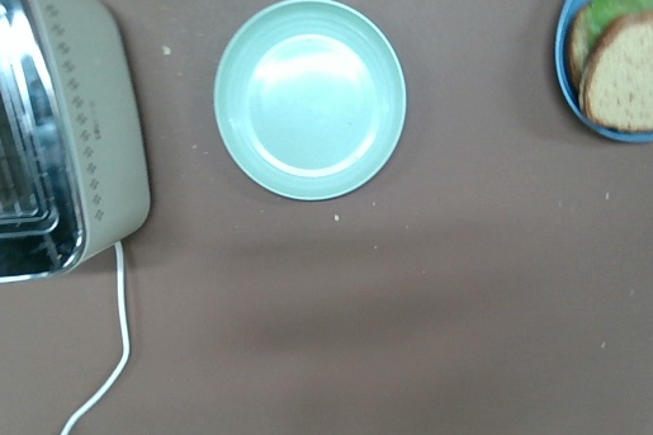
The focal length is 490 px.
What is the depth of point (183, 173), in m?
0.56
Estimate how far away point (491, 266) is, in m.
0.59
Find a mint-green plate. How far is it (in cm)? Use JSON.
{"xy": [310, 80], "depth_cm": 51.9}
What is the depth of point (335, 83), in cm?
51.9
